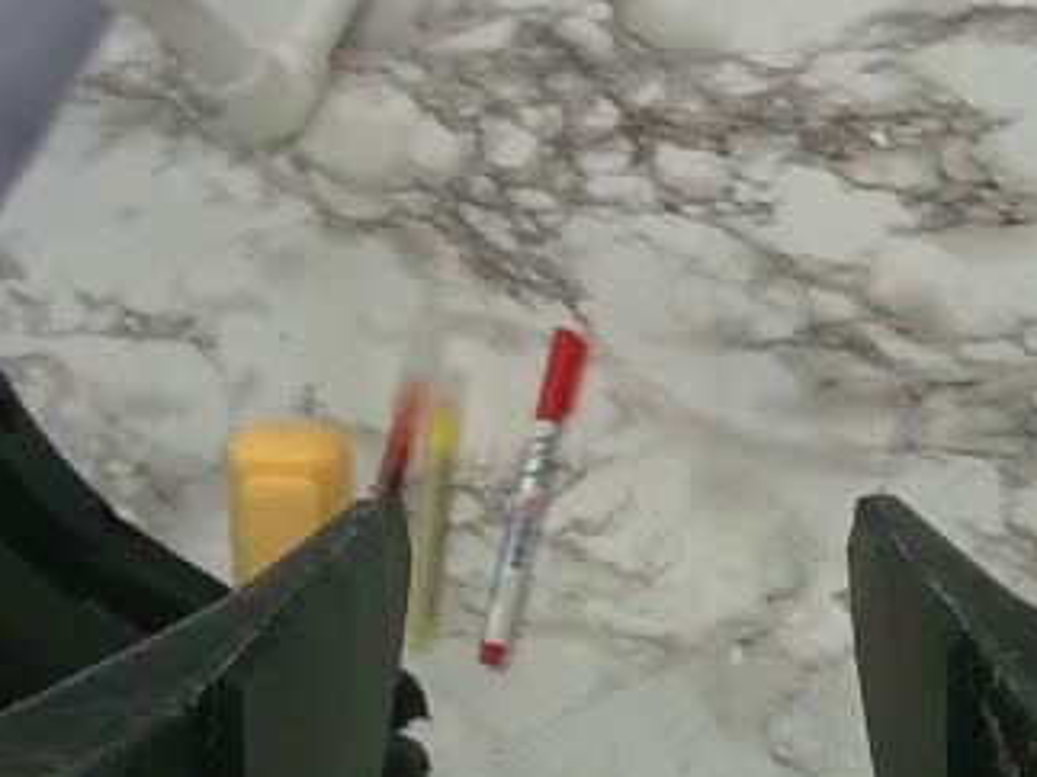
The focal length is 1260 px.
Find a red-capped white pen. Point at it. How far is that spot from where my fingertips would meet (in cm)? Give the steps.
Where the fingertips would meet: at (624, 530), depth ≈ 14.9 cm
Red-capped white pen: at (569, 348), depth ≈ 53.2 cm
Ahead = object depth - fingertip depth = 53.2 - 14.9 = 38.3 cm
Right of the fingertips ≈ -3.8 cm
Down from the fingertips ≈ -2.7 cm
Total distance = sqrt(ahead^2 + right^2 + down^2) = sqrt(38.3^2 + (-3.8)^2 + (-2.7)^2) = 38.6 cm
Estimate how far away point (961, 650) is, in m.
0.096
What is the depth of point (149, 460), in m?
0.590
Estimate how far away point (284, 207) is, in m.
0.625
